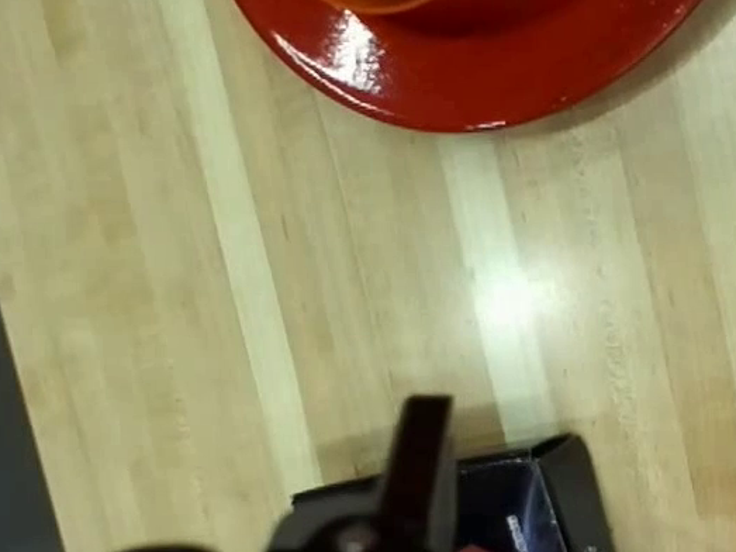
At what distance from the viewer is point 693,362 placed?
0.378 meters

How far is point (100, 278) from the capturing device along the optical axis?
0.569 metres

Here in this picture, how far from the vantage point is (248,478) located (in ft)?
1.730

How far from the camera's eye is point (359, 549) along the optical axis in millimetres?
111

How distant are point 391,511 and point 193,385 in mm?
429

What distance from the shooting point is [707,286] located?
0.370m

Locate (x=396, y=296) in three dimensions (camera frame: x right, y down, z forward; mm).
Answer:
(13, 9, 458)

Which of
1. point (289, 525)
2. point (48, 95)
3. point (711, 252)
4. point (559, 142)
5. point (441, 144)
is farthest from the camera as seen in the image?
point (48, 95)

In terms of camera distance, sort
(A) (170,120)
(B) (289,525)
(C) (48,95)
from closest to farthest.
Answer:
(B) (289,525)
(A) (170,120)
(C) (48,95)

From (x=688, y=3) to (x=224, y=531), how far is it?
0.350 m

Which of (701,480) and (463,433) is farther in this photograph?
(463,433)

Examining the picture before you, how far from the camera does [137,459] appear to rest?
573mm

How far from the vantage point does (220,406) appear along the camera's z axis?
0.531 metres

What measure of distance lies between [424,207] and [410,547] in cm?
33.6

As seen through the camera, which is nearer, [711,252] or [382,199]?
[711,252]

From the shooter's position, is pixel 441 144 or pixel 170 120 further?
pixel 170 120

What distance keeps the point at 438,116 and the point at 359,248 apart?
0.287 feet

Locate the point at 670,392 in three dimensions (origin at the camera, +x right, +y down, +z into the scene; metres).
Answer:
(0.116, 0.045, 0.386)

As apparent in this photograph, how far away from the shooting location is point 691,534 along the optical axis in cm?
38.9

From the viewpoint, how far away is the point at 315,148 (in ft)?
1.550

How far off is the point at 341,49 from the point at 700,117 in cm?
15.0

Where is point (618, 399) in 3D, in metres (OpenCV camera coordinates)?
(0.099, 0.049, 0.400)

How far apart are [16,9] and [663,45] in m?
0.353
